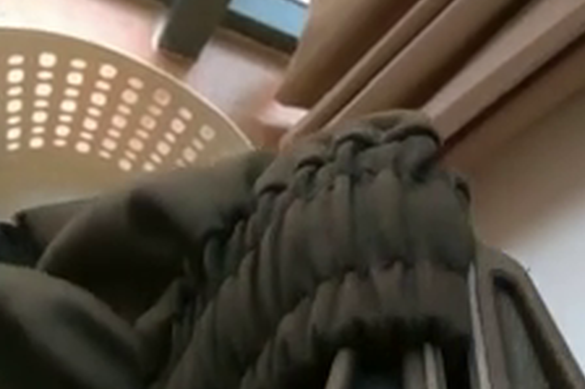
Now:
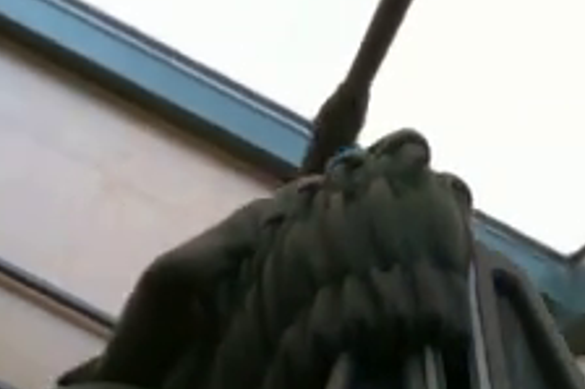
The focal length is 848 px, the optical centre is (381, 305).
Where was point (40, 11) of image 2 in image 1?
out of view
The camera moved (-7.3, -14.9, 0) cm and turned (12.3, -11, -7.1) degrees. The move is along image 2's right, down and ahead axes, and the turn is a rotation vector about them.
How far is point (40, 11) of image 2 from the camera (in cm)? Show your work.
In image 1: out of view, so can't triangulate
Depth ≈ 134.8 cm
